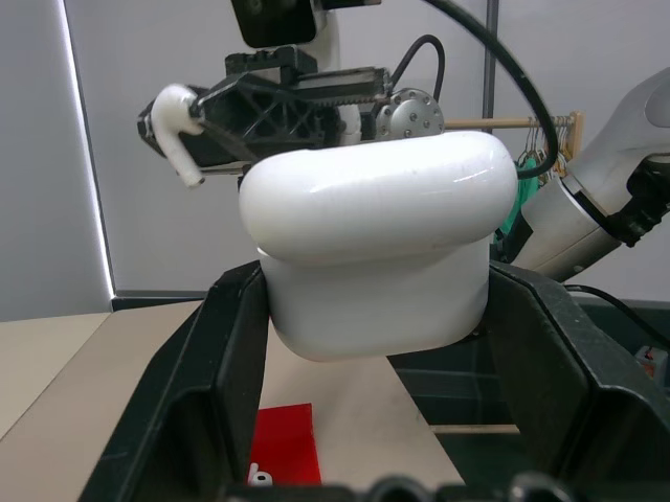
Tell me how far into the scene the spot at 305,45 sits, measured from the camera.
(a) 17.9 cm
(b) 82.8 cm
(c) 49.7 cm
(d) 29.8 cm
(a)
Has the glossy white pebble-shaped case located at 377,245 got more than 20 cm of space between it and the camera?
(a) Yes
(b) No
(b)
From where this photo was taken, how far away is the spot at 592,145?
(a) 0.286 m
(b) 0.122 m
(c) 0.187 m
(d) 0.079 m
(a)
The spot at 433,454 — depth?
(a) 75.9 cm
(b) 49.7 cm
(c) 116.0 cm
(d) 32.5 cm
(d)
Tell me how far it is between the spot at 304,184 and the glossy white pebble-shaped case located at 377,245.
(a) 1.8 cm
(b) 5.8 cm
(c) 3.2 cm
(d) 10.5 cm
(a)
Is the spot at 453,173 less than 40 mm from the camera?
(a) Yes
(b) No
(b)
